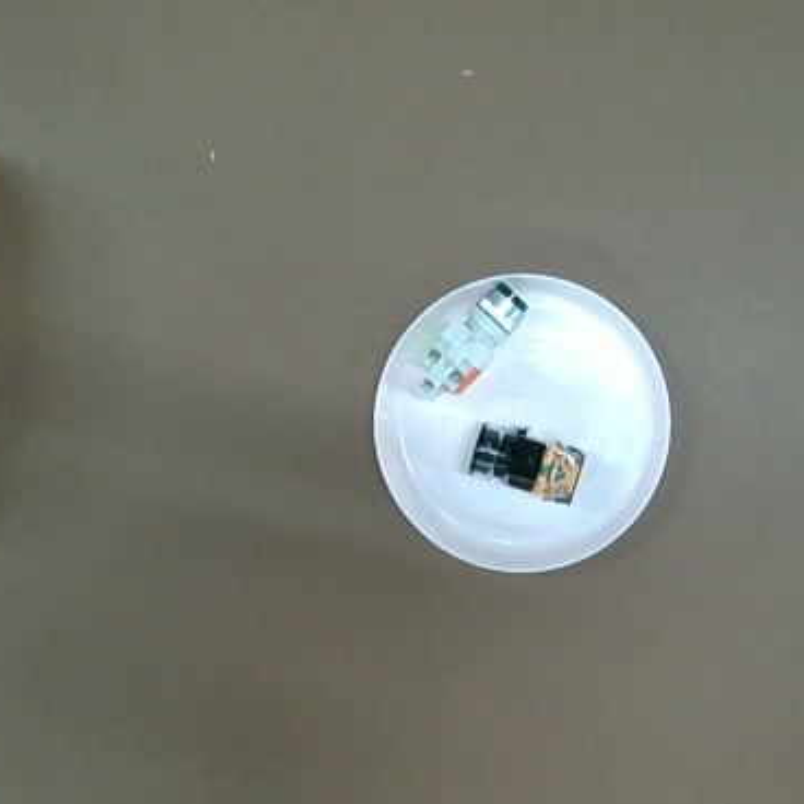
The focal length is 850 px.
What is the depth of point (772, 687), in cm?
55.4
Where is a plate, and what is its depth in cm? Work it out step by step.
Position in the image: (573, 376)
Opposite edges: (522, 274), (522, 571)
Span in pixels = 571 − 274 = 297 px
Real span ≈ 18.4 cm
Distance = focal length × real span ÷ span in pixels = 850 × 18.4 ÷ 297 = 52.7 cm
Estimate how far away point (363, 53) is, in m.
0.509
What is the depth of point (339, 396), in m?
0.545
